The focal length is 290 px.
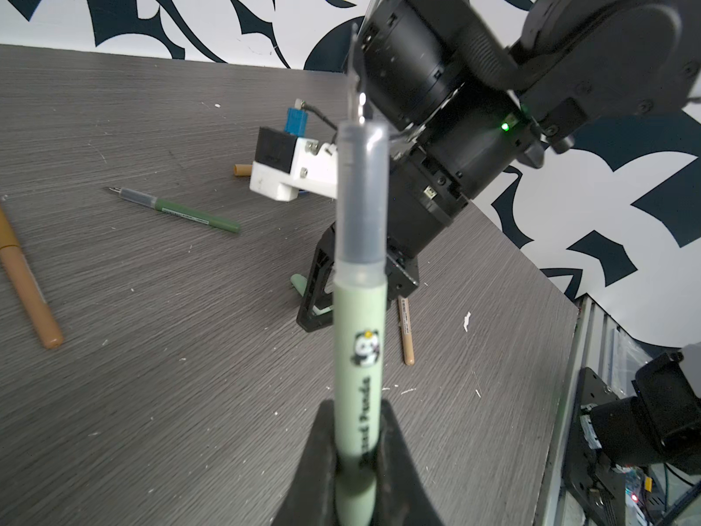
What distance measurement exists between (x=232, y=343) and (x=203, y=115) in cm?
31.1

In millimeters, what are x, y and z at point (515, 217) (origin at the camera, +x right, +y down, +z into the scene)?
(361, -94, 639)

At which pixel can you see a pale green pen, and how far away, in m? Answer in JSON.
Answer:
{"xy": [360, 319], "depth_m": 0.061}

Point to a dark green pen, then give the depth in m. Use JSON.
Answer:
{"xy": [181, 212], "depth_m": 0.294}

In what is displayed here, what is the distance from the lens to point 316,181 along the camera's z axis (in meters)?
0.211

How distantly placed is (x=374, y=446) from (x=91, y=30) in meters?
0.582

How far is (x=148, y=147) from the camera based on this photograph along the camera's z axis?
0.330 metres

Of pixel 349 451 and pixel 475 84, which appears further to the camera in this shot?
pixel 475 84

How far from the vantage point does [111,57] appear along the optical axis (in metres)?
0.383

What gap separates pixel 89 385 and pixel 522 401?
43.0 cm

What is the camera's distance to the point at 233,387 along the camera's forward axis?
239 mm

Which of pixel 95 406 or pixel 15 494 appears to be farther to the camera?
pixel 95 406

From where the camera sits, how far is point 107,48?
1.346 ft

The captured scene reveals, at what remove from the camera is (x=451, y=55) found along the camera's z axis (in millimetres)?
154

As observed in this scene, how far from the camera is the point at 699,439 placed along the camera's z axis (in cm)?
28.2

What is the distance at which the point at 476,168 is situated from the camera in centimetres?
18.0

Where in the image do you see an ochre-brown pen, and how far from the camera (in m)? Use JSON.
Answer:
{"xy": [15, 268], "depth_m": 0.209}

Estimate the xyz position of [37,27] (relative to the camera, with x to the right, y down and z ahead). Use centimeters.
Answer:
(-38.7, -27.1, 35.4)

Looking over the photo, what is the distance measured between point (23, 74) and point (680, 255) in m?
0.947

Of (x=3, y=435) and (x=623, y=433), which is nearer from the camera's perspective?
(x=3, y=435)
